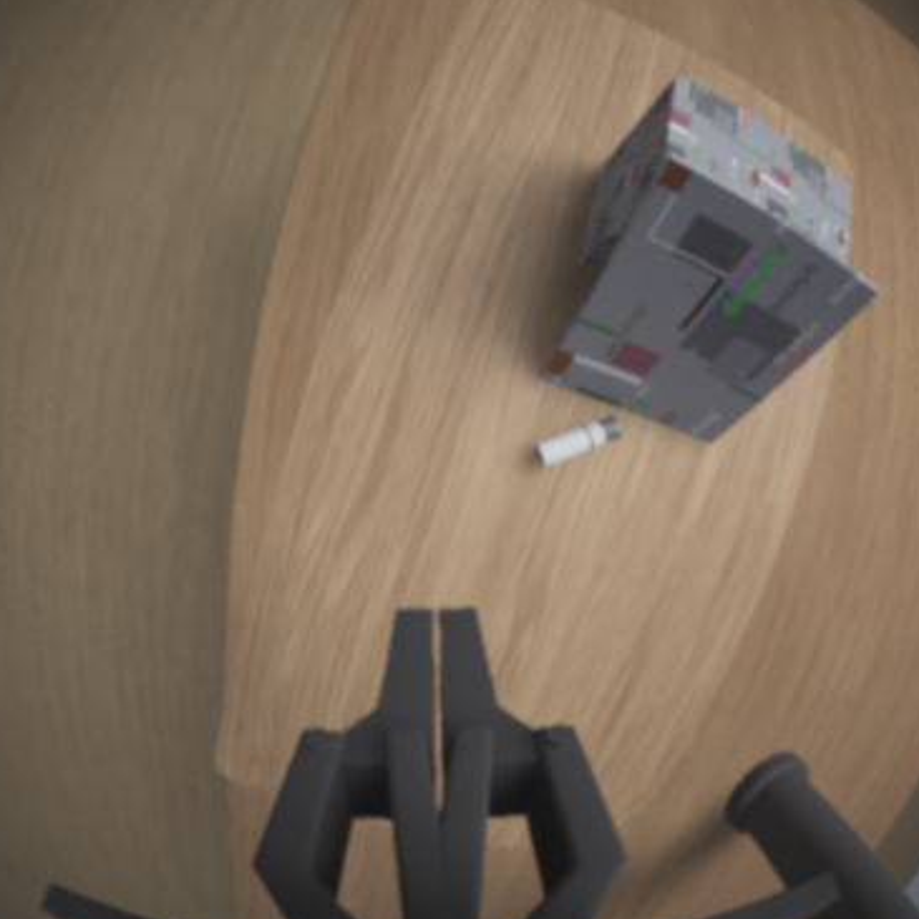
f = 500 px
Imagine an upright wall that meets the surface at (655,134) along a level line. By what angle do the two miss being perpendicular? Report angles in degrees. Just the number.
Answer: 90
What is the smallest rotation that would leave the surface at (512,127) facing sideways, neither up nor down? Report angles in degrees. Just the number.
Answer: 90
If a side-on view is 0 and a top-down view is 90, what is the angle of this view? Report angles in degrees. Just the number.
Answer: 83
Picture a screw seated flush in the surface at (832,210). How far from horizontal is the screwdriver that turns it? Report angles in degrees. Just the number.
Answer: 90
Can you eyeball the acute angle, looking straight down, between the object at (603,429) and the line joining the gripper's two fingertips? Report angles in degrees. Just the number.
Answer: 20
